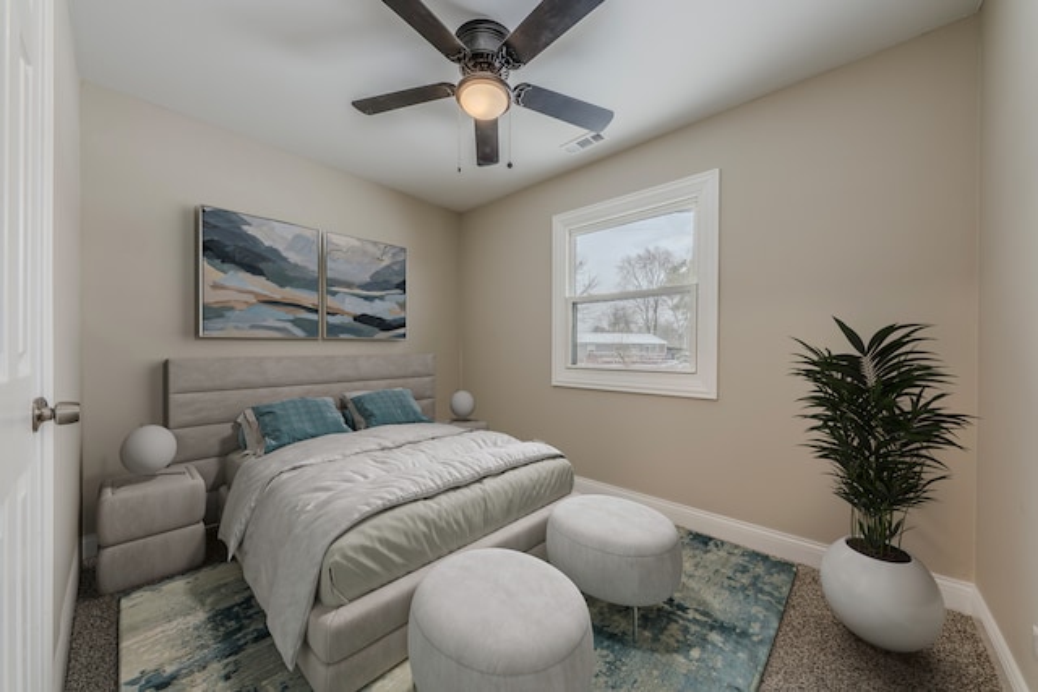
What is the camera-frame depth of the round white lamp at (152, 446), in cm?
219.0
